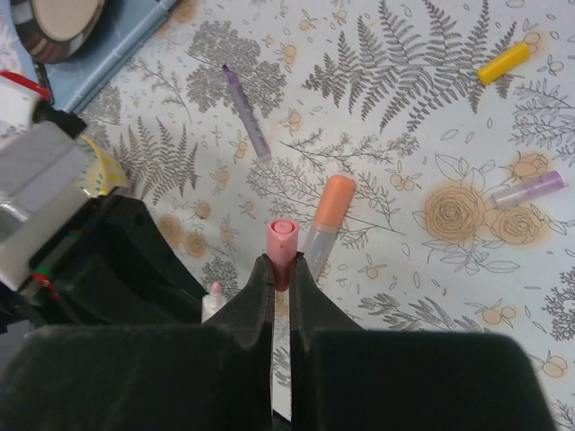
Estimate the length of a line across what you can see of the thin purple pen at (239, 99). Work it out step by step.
Physical size: about 10.3 cm
Endpoints: (223, 65), (267, 160)
Size in the image = sqrt((267 - 223)^2 + (160 - 65)^2) = 105 px
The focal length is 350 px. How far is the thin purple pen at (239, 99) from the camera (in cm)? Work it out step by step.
Distance from the camera = focal length * physical size / size in the image = 350 * 10.3 / 105 = 34.3 cm
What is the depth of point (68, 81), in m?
0.46
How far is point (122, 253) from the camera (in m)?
0.20
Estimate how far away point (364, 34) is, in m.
0.28
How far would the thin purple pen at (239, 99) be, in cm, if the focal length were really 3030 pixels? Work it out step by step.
Distance from the camera = focal length * physical size / size in the image = 3030 * 10.3 / 105 = 297.2 cm
